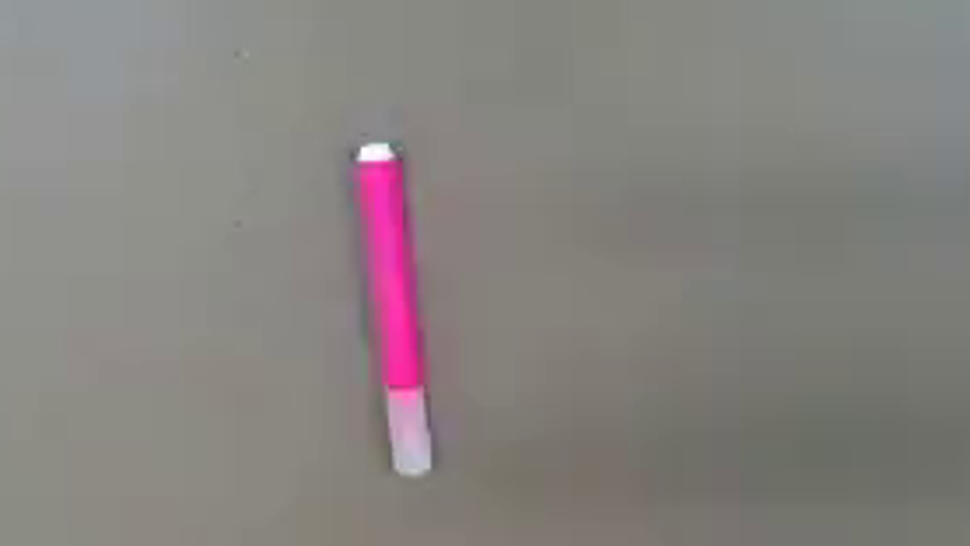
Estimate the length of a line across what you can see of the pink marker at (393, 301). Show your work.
Real size ≈ 13.3 cm
Edges: (378, 143), (410, 474)
Size in the image = sqrt((410 - 378)^2 + (474 - 143)^2) = 333 px
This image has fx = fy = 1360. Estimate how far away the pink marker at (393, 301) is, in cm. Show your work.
Depth = focal length * real size / size in the image = 1360 * 13.3 / 333 = 54.3 cm
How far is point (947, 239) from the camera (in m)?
0.540
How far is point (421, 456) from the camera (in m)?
0.558
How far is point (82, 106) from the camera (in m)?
0.527
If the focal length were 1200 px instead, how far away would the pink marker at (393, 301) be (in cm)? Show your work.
Depth = focal length * real size / size in the image = 1200 * 13.3 / 333 = 47.9 cm
